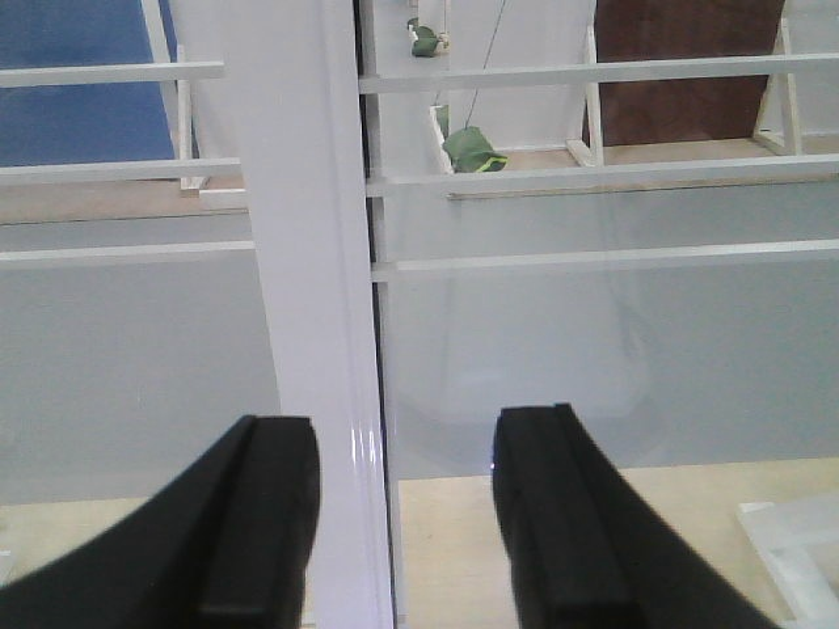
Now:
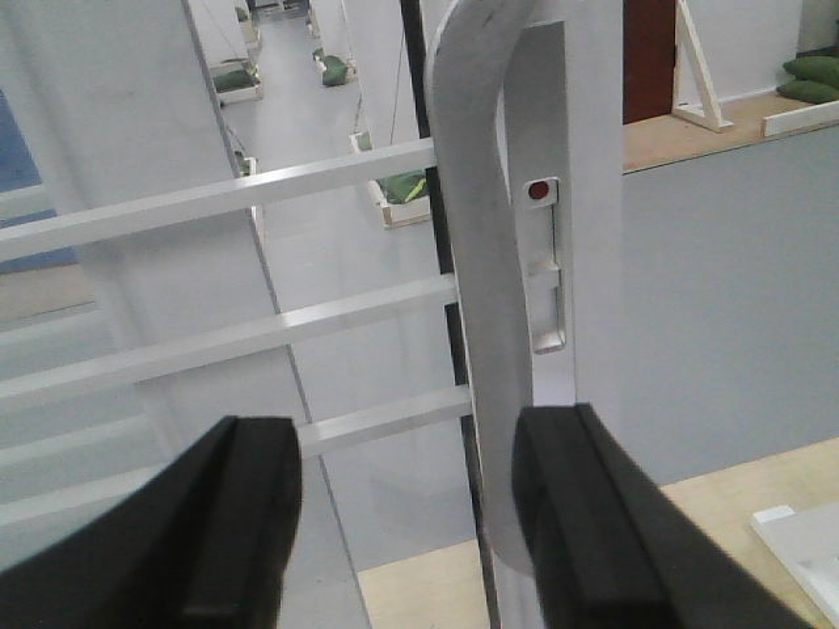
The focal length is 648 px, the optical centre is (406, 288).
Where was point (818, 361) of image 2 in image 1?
[836, 388]
